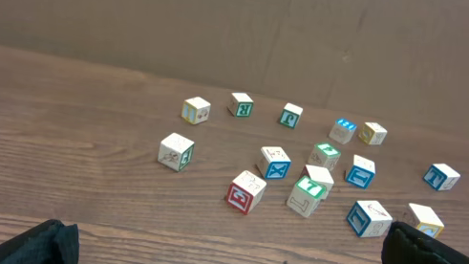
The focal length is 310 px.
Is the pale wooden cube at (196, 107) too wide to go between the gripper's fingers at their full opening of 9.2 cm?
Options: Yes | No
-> No
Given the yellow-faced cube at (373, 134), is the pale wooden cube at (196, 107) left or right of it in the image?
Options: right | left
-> left
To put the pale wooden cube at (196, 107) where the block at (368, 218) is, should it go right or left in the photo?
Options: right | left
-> right
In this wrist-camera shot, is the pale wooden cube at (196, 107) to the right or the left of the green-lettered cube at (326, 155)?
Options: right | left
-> left
